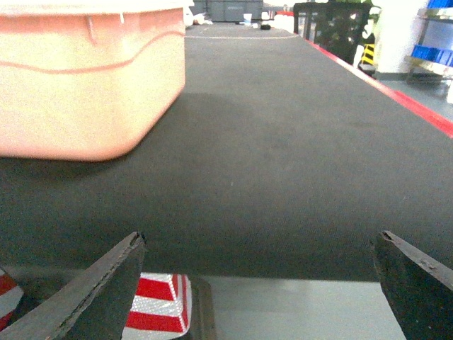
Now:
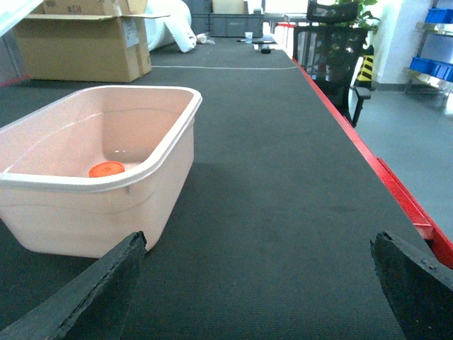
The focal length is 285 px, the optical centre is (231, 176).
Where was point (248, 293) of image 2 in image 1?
[250, 190]
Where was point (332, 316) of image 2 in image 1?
[362, 212]
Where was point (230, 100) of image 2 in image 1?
[228, 55]
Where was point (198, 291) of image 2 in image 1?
[184, 189]
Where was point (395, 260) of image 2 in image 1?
on the gripper
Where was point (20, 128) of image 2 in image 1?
out of view
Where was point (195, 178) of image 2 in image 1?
[187, 103]
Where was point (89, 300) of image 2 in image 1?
on the gripper
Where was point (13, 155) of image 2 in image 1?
out of view
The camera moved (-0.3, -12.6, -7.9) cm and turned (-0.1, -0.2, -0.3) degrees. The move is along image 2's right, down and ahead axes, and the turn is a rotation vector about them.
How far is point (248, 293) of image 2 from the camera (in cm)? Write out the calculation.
Match in image 1: (250, 190)
Lens distortion: small
Corrected for the turn = (250, 190) rotated by (0.1, 0.2, 0.3) degrees = (251, 190)
Shift in y = 190 - 293 = -103 px
Pixels from centre = 190 - 176 = 14 px
Depth = (focal length * move down - pixels from centre * move ahead) / shift = (285 * (-12.6) - 14 * (-7.9)) / (-103) = (-3591 - (-110.6)) / (-103) = -3480.4 / (-103) = 33.8 cm
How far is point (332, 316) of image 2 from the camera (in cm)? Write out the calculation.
Match in image 1: (362, 212)
Lens distortion: small
Corrected for the turn = (362, 212) rotated by (0.1, 0.2, 0.3) degrees = (363, 212)
Shift in y = 212 - 316 = -104 px
Pixels from centre = 212 - 176 = 36 px
Depth = (focal length * move down - pixels from centre * move ahead) / shift = (285 * (-12.6) - 36 * (-7.9)) / (-104) = (-3591 - (-284.4)) / (-104) = -3306.6 / (-104) = 31.8 cm
